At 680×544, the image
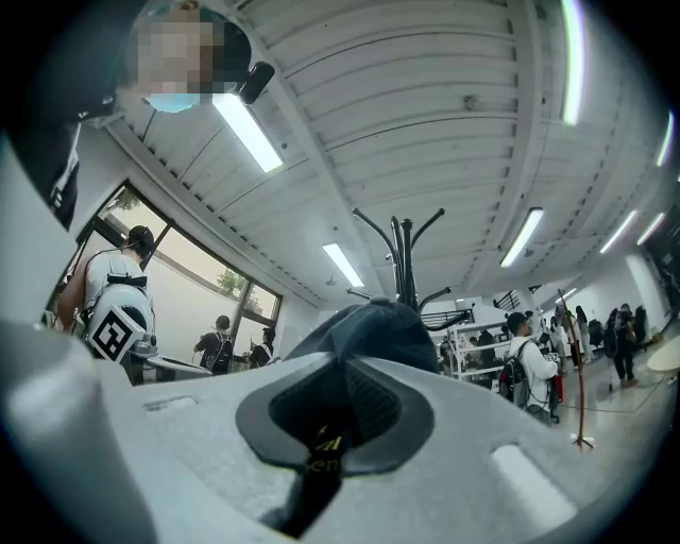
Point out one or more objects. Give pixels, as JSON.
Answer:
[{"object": "crown", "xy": [372, 324]}]

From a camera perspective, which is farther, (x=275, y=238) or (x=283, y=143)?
(x=275, y=238)

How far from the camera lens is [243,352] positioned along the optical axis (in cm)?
245.4

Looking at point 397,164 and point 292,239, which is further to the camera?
point 292,239

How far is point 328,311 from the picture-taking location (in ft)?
14.24

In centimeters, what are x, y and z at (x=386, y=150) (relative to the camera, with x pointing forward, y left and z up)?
(120.0, -38.3, 113.3)

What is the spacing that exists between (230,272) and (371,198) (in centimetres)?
260.0

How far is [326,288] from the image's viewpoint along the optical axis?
3784 mm

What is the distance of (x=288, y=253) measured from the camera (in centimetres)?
267.7

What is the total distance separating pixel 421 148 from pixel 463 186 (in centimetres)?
67.2

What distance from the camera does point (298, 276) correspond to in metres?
3.38

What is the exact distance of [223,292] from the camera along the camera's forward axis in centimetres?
235.4

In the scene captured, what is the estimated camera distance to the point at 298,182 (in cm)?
153.7

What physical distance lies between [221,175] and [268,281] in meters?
2.08

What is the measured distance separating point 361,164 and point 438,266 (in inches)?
86.86

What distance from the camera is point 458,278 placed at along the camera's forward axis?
2958mm

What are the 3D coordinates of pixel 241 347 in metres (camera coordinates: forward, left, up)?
(2.440, 1.814, -1.279)
